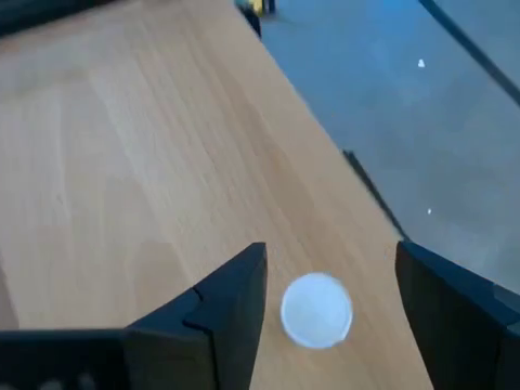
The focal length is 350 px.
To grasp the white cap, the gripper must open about 27 millimetres.
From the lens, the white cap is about 127 millimetres away.
